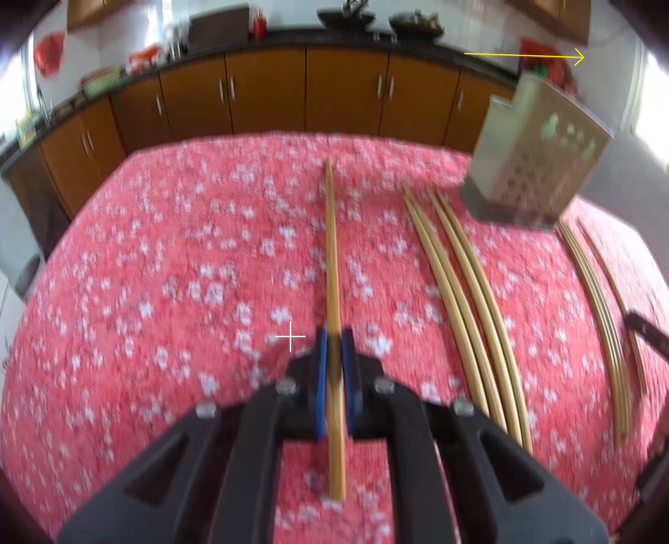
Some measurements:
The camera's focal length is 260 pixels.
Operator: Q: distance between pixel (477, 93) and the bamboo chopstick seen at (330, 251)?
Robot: 144.4 centimeters
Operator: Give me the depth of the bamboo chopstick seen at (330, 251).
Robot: 16.6 centimeters
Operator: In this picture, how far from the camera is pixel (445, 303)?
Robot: 14.8 centimeters
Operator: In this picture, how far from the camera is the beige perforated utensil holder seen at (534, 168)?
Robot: 15.5 centimeters
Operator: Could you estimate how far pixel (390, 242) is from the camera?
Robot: 18.0 centimeters
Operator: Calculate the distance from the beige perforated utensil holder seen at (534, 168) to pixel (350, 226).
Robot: 17.1 centimeters
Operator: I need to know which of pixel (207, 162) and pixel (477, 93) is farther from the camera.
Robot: pixel (477, 93)
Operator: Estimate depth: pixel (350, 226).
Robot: 18.7 centimeters
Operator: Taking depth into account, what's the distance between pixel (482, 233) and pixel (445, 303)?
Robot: 9.4 centimeters
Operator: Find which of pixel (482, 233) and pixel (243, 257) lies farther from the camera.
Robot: pixel (482, 233)
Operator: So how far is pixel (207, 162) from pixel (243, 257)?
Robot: 15.7 centimeters
